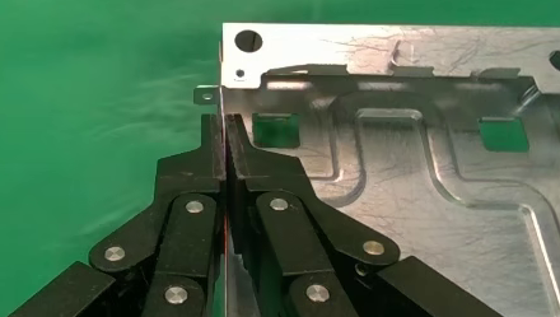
Next, the distance between the spot at (503, 18) and the spot at (33, 166). [millimetres] Roughly is fine. Digits only.
Answer:
181
I'd like the distance from the camera to the spot at (323, 301). [millimetres] Roughly is fine. Digits only.
Answer:
88
What is the Euclidean distance between the spot at (323, 301) and the spot at (376, 124)? [millimetres] Roughly is fine. Digits only.
Answer:
92
What distance separates the spot at (38, 79) from the camera? [millimetres] Roughly is fine. Digits only.
Answer:
177
What's the distance to the spot at (425, 297) from the camera position? [millimetres] Roughly is fine. Digits only.
Answer:
92
How far from the spot at (27, 172) is the spot at (425, 297)? [millimetres] Roughly is fine. Digits only.
Answer:
129
What's the difference between how far the spot at (503, 18) is and how far the spot at (33, 166) is from the camera? [millimetres] Roughly is fine. Digits only.
Answer:
55
